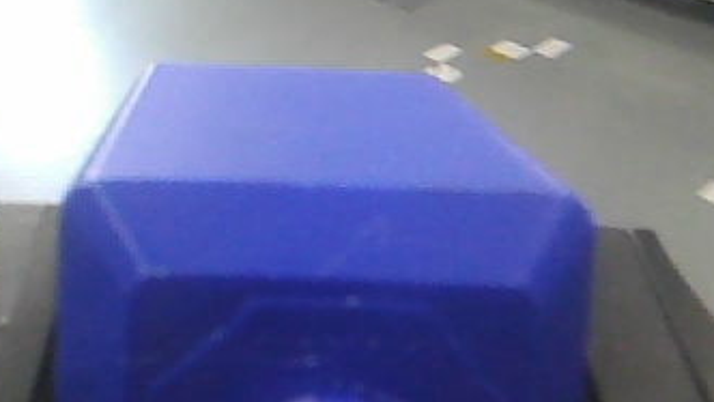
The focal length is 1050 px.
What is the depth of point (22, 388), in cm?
8.6
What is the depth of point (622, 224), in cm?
162.3
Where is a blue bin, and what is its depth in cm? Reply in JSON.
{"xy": [323, 308], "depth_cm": 7.6}
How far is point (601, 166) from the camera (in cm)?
174.9
